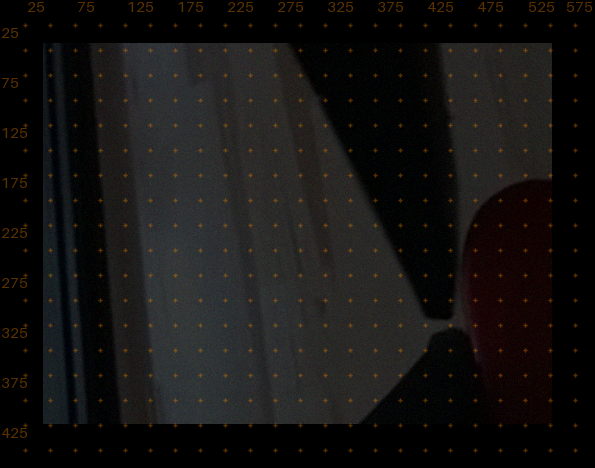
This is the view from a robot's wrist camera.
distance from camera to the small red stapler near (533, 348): 0.087 meters.
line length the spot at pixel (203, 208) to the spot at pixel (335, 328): 0.102 meters.
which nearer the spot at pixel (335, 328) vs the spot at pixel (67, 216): The spot at pixel (335, 328).
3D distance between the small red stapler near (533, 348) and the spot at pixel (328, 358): 0.275 meters.
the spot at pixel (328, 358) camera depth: 0.358 meters.
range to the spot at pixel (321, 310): 0.365 meters.
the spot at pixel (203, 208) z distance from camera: 0.419 meters.
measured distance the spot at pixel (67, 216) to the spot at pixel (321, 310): 0.166 meters.
